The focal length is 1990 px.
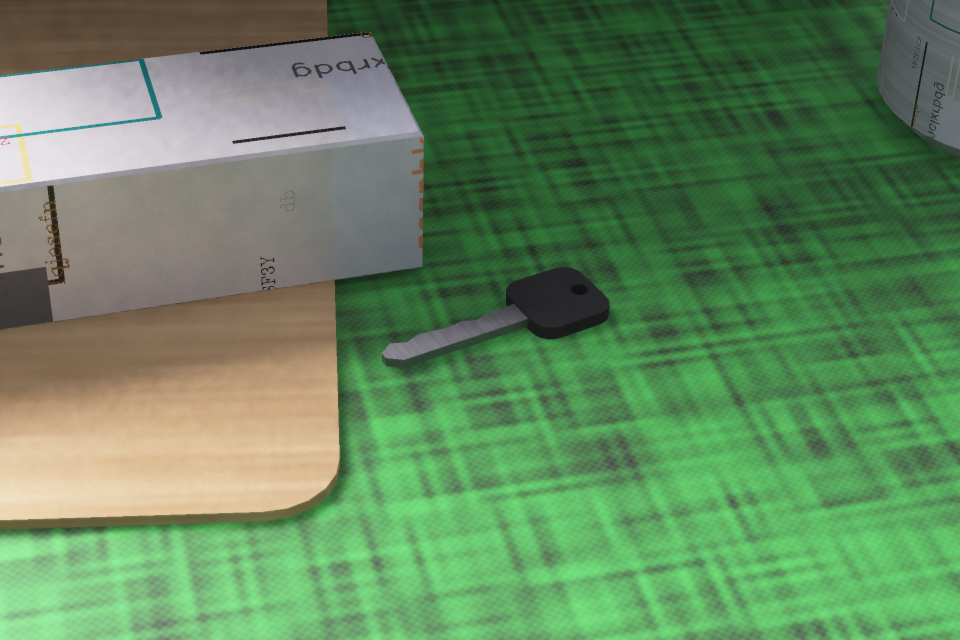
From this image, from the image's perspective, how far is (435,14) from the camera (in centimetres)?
54.5

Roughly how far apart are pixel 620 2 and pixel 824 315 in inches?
5.85

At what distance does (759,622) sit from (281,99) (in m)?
0.156

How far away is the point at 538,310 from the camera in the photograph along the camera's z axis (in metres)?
0.433

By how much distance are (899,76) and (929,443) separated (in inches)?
4.82

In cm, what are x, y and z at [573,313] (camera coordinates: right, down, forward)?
(2.0, -0.1, 43.2)

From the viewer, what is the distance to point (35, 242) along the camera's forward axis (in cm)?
41.2

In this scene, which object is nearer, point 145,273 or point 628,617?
point 628,617

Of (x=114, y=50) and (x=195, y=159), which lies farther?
(x=114, y=50)

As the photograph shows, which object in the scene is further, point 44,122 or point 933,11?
point 933,11

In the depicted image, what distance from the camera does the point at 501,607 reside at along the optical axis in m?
0.365

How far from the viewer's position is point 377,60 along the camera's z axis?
44.8cm

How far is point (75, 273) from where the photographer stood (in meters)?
0.419

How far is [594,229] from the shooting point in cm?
46.4

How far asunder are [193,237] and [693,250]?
0.115m

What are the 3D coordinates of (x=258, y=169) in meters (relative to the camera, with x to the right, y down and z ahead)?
(-0.046, -0.032, 0.417)

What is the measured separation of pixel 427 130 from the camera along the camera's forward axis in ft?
1.631

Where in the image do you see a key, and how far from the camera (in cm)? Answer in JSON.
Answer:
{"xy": [528, 306], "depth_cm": 43.4}
